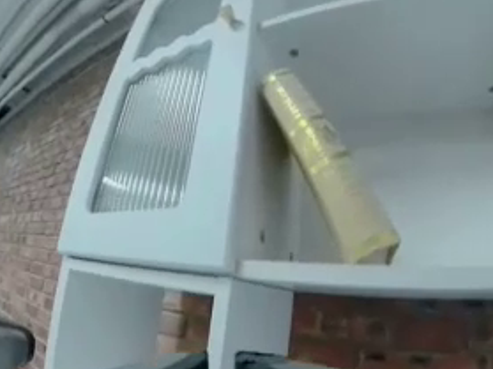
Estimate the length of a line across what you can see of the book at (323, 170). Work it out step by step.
Actual size ≈ 4.5 cm
Opposite edges: (306, 179), (351, 156)
Apparent size = √((351 − 306)² + (179 − 156)²) = 51 px
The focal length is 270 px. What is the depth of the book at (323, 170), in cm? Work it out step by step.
Depth = focal length × actual size / apparent size = 270 × 4.5 / 51 = 23.8 cm
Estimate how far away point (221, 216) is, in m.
0.236
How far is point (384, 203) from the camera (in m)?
0.401
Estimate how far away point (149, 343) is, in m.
0.511
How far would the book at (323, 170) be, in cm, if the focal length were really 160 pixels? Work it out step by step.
Depth = focal length × actual size / apparent size = 160 × 4.5 / 51 = 14.1 cm
